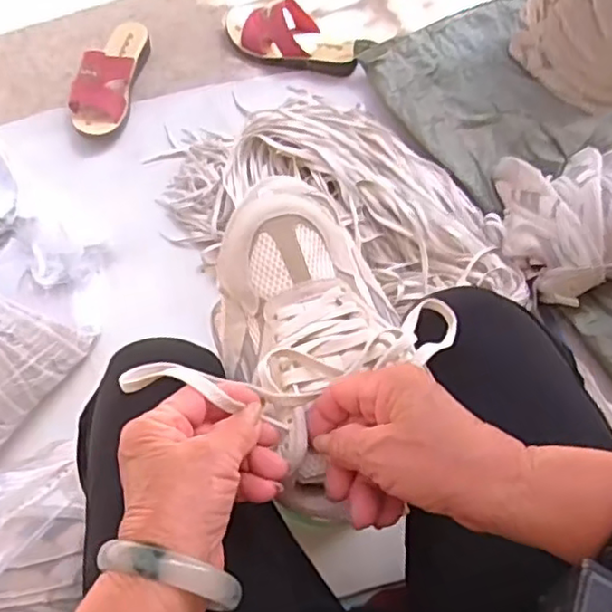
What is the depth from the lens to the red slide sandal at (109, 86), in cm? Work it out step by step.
Opposite edges: (126, 22), (88, 136)
Real size parallel to the image plane ≈ 19.2 cm
Size in the image = √((126 − 88)² + (136 − 22)²) = 120 px
Focal length ≈ 640 px
Distance from the camera = focal length × real size / size in the image = 640 × 19.2 / 120 = 102.4 cm
